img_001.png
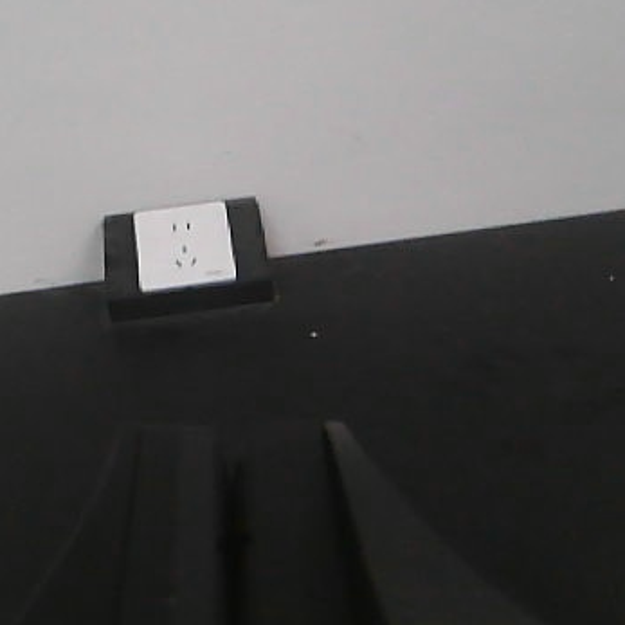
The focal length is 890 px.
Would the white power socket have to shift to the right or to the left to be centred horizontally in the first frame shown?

Right

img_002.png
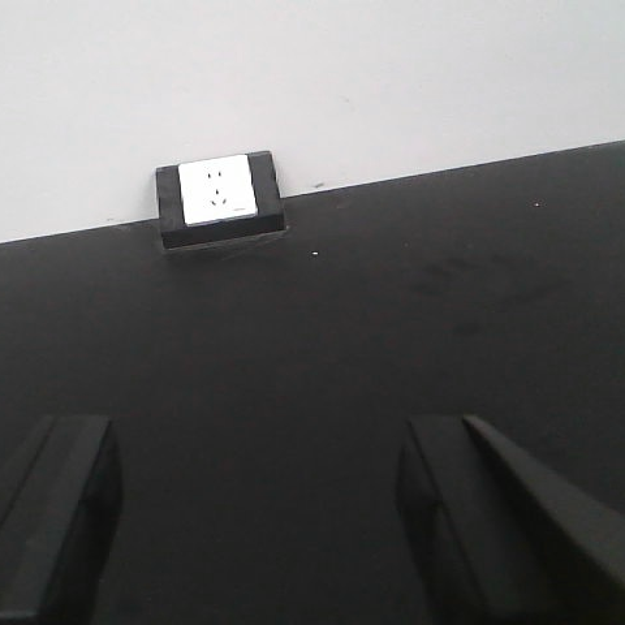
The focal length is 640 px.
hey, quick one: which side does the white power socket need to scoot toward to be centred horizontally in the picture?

Right

